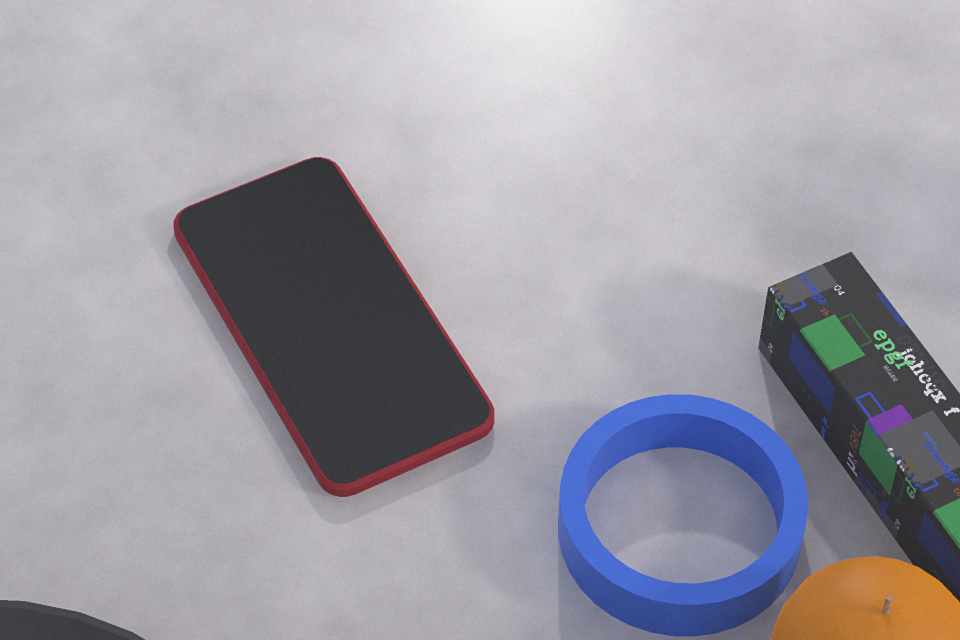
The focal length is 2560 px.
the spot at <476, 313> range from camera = 105 cm.
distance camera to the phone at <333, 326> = 103 cm.
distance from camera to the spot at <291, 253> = 106 cm.
